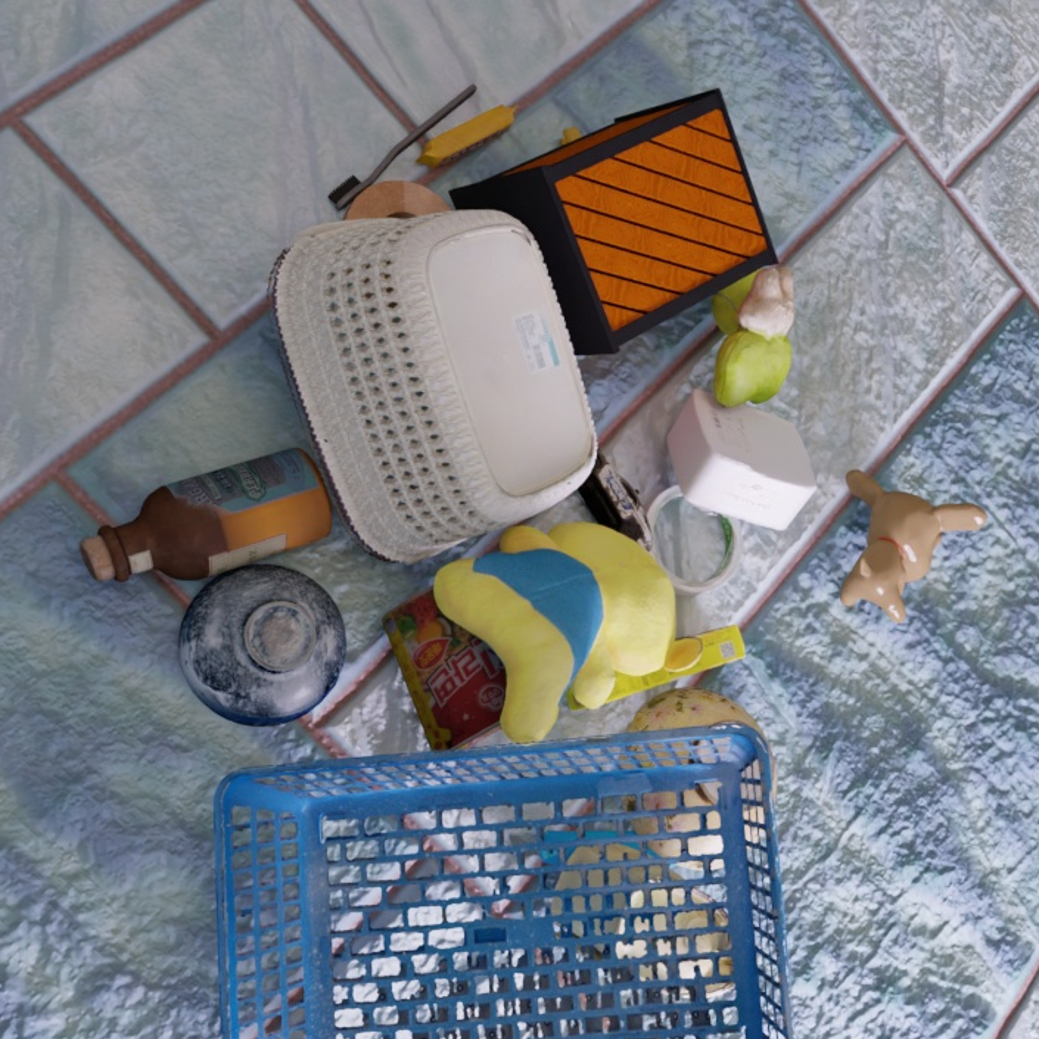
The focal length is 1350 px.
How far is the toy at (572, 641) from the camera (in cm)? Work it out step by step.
Edge pixels: (435, 576), (681, 664)
Physical size ≈ 18.8 cm
Size in the image = sqrt((681 - 435)^2 + (664 - 576)^2) = 261 px
Distance from the camera = focal length * physical size / size in the image = 1350 * 18.8 / 261 = 97.2 cm
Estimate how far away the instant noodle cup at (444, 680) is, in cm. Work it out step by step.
Edge pixels: (423, 593), (478, 737)
Physical size ≈ 11.1 cm
Size in the image = sqrt((478 - 423)^2 + (737 - 593)^2) = 154 px
Distance from the camera = focal length * physical size / size in the image = 1350 * 11.1 / 154 = 97.3 cm
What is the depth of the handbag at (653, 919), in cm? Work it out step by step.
Edge pixels: (567, 862), (730, 985)
Physical size ≈ 14.9 cm
Size in the image = sqrt((730 - 567)^2 + (985 - 862)^2) = 204 px
Distance from the camera = focal length * physical size / size in the image = 1350 * 14.9 / 204 = 98.6 cm
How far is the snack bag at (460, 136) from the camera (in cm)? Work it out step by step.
Edge pixels: (417, 161), (515, 112)
Physical size ≈ 8.7 cm
Size in the image = sqrt((515 - 417)^2 + (161 - 112)^2) = 110 px
Distance from the camera = focal length * physical size / size in the image = 1350 * 8.7 / 110 = 106.8 cm
